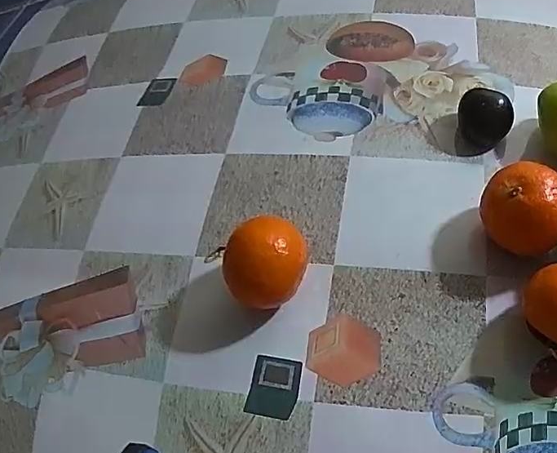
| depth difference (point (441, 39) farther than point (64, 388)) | 71 mm. |
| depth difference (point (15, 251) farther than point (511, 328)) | 82 mm. |
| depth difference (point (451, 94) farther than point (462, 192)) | 35 mm. |
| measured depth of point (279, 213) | 242 mm. |
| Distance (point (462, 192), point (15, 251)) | 250 mm. |
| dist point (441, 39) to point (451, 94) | 51 mm. |
